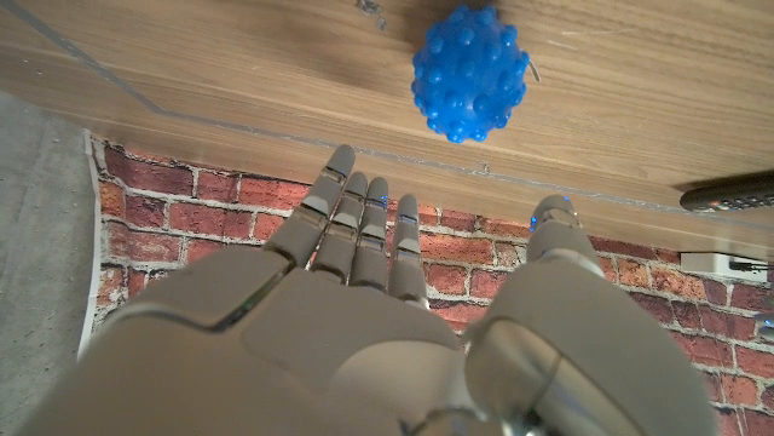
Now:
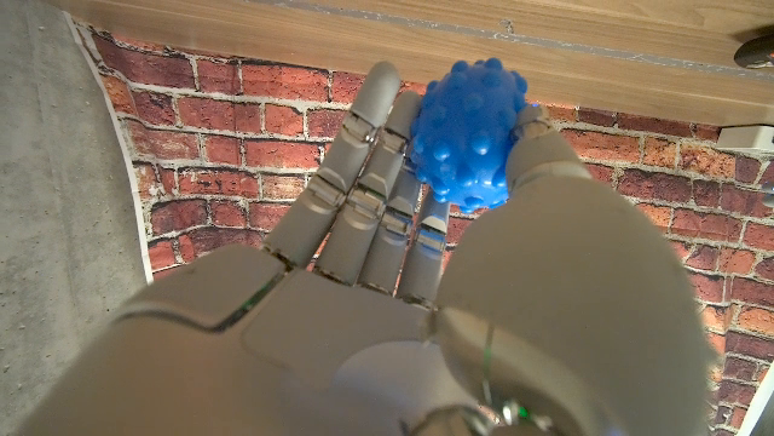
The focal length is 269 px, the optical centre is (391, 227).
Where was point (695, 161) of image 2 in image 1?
[667, 282]
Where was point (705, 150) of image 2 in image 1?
[673, 273]
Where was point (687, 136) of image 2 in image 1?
[653, 258]
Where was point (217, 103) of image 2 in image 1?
[210, 209]
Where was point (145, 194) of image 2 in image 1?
[104, 299]
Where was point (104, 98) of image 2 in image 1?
[95, 201]
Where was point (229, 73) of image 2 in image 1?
[228, 184]
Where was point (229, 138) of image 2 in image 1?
[214, 242]
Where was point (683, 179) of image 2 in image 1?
[661, 300]
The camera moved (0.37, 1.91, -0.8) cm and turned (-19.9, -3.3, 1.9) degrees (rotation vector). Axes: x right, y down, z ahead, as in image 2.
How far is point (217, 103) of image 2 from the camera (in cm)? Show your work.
In image 1: (210, 209)
Lens distortion: small, but non-square pixels can throw off triangulation
Estimated depth ≈ 57.1 cm
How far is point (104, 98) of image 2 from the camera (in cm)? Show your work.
In image 1: (95, 201)
Lens distortion: small, but non-square pixels can throw off triangulation
Estimated depth ≈ 46.0 cm
